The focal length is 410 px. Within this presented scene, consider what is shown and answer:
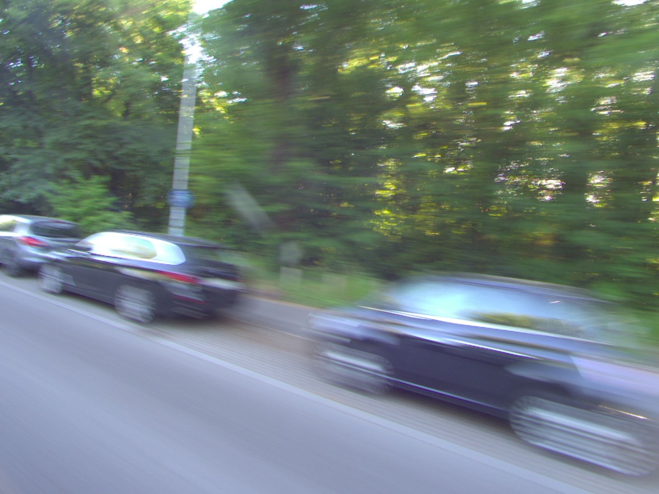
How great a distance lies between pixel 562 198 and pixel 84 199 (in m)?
19.9

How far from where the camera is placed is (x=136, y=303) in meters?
6.88

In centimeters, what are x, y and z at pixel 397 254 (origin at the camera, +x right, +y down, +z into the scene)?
(325, 35, 1922)

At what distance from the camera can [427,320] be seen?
431 centimetres

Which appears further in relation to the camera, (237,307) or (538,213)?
(538,213)

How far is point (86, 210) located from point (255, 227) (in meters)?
7.97

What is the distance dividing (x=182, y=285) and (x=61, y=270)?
3280 millimetres

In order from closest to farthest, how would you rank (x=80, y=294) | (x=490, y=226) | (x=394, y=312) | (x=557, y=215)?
(x=394, y=312), (x=80, y=294), (x=557, y=215), (x=490, y=226)

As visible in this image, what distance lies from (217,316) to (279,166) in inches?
210

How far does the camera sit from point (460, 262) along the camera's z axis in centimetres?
1755

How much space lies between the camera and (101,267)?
7367 millimetres

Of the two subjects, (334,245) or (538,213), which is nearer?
(334,245)

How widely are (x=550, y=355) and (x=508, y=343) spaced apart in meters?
0.36

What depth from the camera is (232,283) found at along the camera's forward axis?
7.01 metres

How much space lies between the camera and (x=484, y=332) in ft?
12.9

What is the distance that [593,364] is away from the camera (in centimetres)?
350

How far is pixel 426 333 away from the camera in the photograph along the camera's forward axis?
4.22m

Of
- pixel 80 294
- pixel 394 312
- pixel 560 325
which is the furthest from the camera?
pixel 80 294

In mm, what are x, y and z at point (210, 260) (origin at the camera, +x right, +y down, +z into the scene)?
(-2301, 250, 7912)

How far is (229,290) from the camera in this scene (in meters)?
7.09

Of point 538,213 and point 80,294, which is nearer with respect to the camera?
point 80,294

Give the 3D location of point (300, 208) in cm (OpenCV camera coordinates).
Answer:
(-100, -125, 1391)

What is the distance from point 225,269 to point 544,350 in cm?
515
